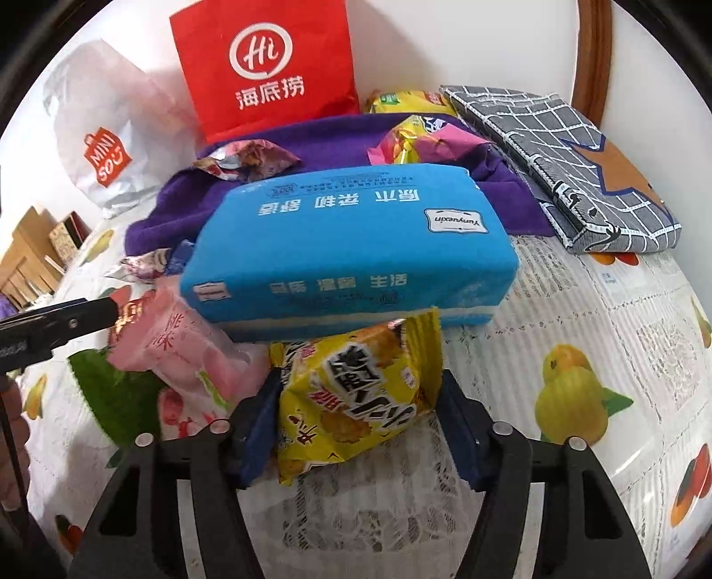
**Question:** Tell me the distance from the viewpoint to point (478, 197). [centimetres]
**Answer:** ~12.1 cm

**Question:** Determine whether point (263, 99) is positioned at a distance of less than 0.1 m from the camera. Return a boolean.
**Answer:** False

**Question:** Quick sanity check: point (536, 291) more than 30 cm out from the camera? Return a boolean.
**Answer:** False

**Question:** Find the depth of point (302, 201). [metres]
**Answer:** ~0.125 m

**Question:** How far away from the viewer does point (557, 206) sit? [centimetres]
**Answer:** ~17.9 cm

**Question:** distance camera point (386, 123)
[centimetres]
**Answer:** ~29.7 cm

